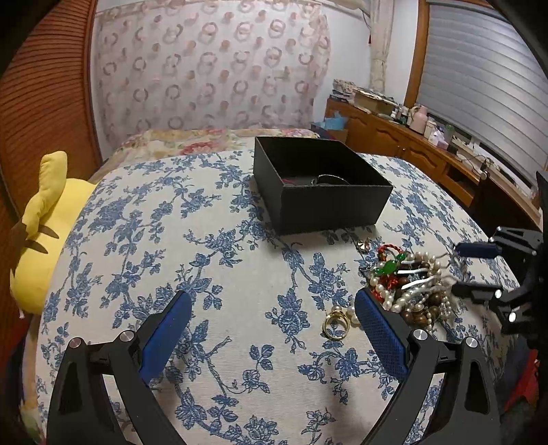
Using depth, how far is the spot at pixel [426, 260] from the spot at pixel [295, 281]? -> 14.9 cm
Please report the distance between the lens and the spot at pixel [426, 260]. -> 18.3 cm
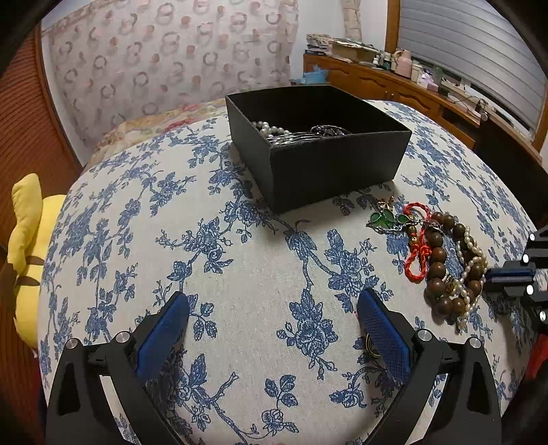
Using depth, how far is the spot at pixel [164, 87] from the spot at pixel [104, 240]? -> 197.0 cm
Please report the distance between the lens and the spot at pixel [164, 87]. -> 135.7 cm
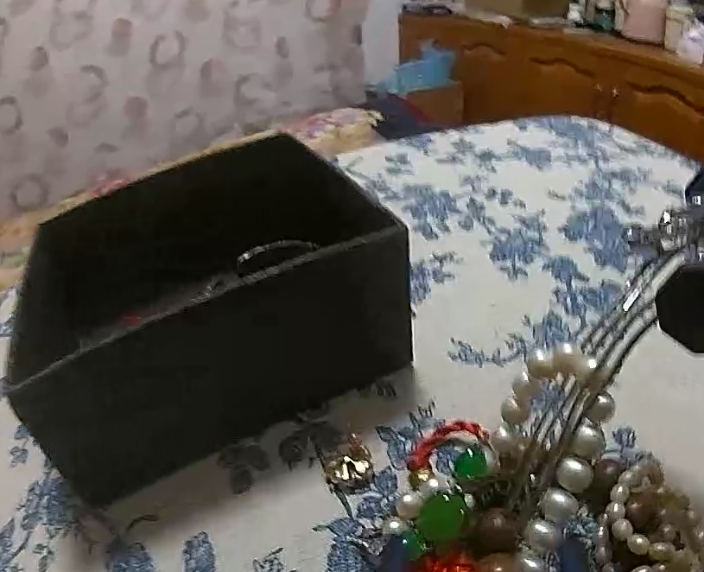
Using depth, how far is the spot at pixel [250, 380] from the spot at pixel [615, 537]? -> 11.5 cm
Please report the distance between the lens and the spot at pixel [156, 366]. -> 14.3 cm
